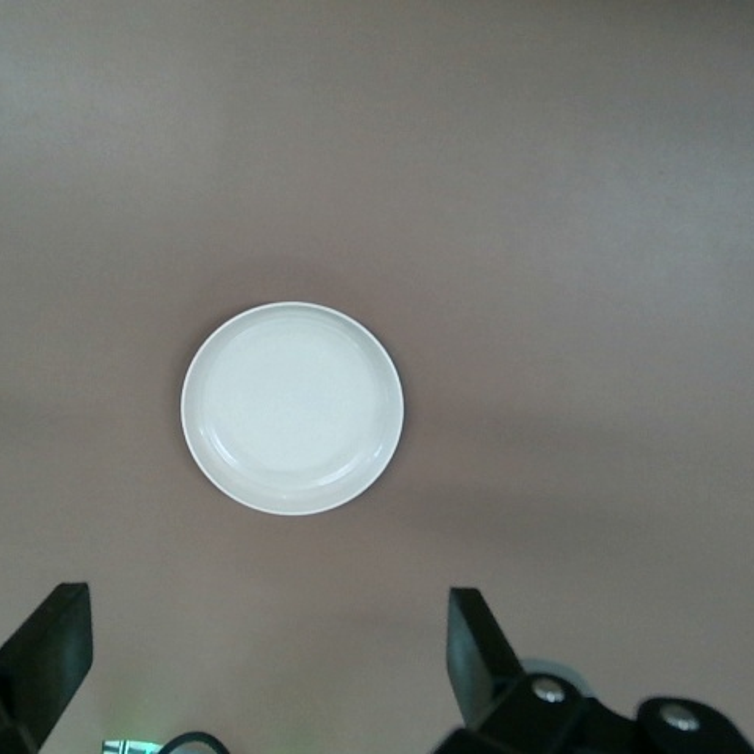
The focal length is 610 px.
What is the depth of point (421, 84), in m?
0.503
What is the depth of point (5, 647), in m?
0.119
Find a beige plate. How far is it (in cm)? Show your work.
Pixel: (292, 407)
Edges: (215, 331), (370, 486)
Apparent size = sqrt((370 - 215)^2 + (486 - 331)^2) = 219 px
Physical size ≈ 20.2 cm
Distance = focal length * physical size / apparent size = 610 * 20.2 / 219 = 56.3 cm
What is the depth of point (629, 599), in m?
0.615
